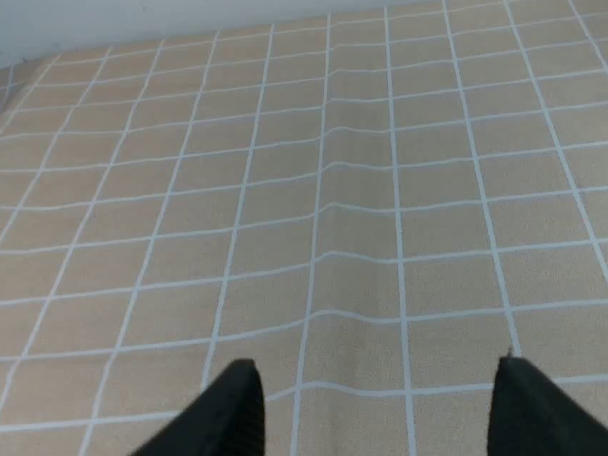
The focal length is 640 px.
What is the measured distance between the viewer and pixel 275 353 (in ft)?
0.987

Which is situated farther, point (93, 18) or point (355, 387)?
point (93, 18)

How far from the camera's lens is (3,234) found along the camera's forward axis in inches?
16.12

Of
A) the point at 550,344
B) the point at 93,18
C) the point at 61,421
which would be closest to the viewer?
the point at 550,344

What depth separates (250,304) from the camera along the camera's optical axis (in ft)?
1.075

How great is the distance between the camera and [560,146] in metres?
0.370

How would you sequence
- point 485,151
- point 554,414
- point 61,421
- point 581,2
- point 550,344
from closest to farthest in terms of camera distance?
point 554,414, point 550,344, point 61,421, point 485,151, point 581,2

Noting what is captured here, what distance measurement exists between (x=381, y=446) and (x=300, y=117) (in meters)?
0.254

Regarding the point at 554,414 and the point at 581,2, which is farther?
the point at 581,2

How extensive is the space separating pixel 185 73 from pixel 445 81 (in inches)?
8.22

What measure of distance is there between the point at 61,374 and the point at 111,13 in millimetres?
372

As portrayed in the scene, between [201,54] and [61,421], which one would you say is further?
[201,54]

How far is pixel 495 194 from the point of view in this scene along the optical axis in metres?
0.352

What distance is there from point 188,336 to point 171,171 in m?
0.142

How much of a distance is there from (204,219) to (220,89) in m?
0.148

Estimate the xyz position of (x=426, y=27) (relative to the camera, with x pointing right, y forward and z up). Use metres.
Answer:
(0.097, 0.508, 0.159)

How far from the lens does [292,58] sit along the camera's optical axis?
20.21 inches

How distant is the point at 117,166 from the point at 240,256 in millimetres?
137

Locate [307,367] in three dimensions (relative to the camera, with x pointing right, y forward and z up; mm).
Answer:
(2, 290, -63)

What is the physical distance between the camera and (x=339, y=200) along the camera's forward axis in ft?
1.218

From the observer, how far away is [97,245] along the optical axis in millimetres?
387

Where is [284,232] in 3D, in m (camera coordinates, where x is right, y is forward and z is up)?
(-0.011, 0.362, -0.003)

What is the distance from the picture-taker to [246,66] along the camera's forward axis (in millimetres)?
518
